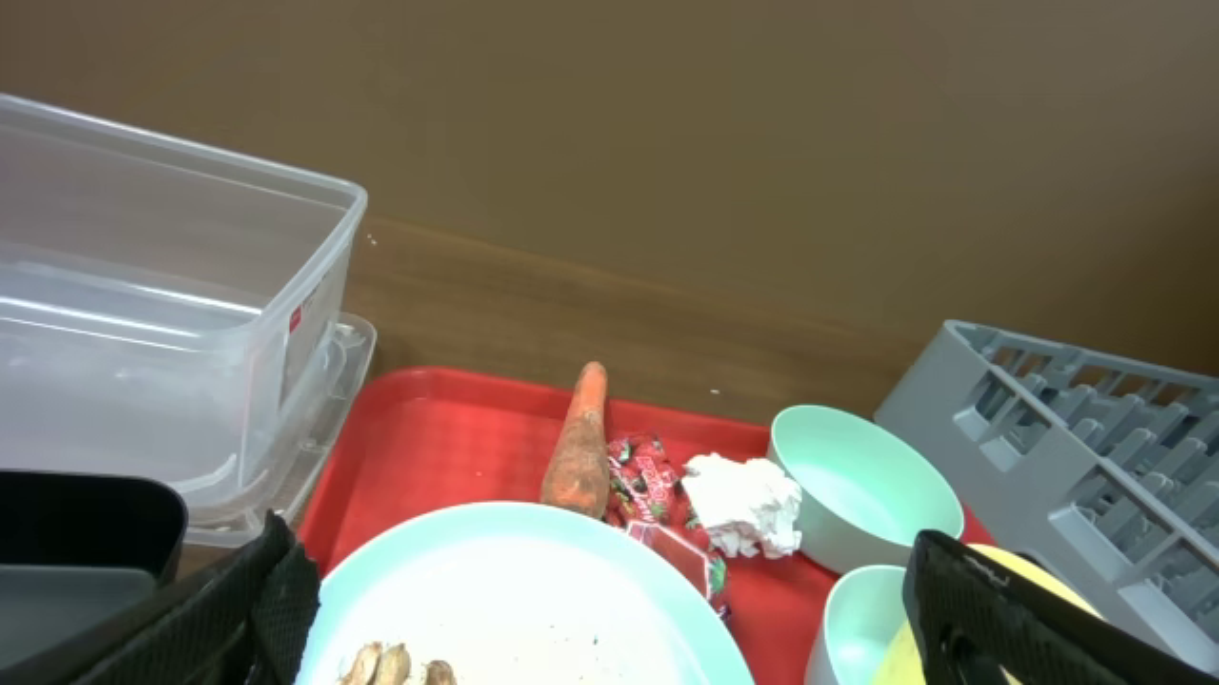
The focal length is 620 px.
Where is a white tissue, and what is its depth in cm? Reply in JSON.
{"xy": [743, 493], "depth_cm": 33.1}
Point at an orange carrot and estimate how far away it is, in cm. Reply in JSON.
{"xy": [578, 472], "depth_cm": 31.6}
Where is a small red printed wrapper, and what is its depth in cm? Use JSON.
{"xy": [650, 510], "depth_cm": 34.3}
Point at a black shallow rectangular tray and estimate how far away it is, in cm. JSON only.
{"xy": [90, 526], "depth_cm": 23.3}
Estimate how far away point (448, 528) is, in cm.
28.2
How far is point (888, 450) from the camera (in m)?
0.411
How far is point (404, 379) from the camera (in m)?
0.374
